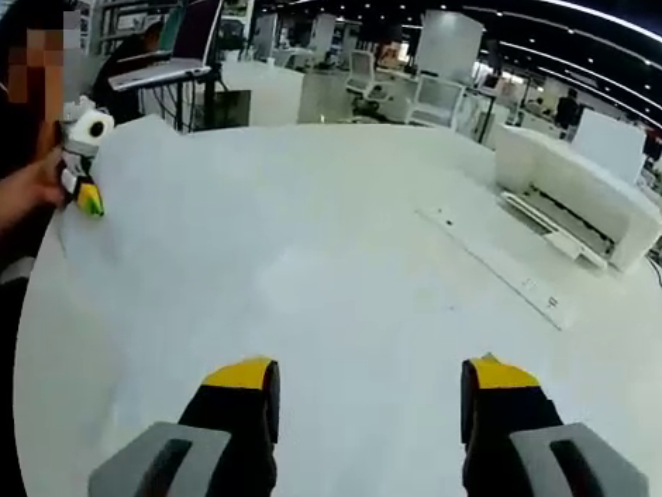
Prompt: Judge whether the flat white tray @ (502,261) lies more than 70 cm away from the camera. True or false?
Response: false

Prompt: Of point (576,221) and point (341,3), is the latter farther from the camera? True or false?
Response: true

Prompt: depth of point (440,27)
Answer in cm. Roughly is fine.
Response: 426

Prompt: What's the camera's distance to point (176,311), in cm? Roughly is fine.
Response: 24

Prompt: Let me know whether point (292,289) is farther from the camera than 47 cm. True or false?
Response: false

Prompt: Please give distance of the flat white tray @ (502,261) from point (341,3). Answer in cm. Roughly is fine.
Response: 636

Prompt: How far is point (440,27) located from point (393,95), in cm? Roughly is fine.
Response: 275

